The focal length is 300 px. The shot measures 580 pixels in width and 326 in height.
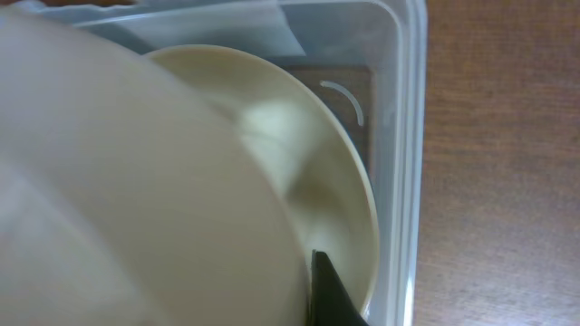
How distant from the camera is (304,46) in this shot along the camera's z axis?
0.622 feet

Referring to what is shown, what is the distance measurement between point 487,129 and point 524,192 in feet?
0.141

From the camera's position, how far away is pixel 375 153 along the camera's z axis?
0.188 meters

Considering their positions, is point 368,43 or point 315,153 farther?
point 368,43

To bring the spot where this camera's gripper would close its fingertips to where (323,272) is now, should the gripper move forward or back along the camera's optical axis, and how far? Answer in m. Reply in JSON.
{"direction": "back", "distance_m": 0.017}

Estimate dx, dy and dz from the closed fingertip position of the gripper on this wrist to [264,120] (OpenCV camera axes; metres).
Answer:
(-0.012, -0.057, 0.066)

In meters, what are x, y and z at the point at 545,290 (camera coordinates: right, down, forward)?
(0.153, 0.076, 0.173)

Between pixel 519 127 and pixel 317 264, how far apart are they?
0.161m

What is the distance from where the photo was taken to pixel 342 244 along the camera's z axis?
6.14 inches

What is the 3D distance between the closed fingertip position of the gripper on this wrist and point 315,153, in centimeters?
7.7

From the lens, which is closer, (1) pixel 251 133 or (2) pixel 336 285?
(2) pixel 336 285

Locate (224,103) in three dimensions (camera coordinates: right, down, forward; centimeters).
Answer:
(-3.3, -3.0, 15.4)

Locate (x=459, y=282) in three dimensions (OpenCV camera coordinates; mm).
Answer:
(110, 77, 186)

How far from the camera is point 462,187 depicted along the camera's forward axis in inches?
7.09

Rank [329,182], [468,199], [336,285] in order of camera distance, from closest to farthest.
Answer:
1. [336,285]
2. [329,182]
3. [468,199]

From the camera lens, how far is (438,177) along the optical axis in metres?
0.183

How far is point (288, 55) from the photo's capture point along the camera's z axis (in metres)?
0.195

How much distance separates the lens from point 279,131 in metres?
0.162

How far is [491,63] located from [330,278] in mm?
168

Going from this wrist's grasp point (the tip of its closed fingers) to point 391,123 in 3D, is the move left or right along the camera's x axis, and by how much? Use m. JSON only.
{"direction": "right", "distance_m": 0.065}

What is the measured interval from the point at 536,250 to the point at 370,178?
4.10 inches

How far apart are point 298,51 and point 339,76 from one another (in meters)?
0.031

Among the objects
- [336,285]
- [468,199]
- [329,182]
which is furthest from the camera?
[468,199]

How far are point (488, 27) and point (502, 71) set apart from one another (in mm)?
26

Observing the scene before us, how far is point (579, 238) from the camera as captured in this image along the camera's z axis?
0.546ft

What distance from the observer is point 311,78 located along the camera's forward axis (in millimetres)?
196

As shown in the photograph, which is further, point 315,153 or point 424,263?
point 424,263
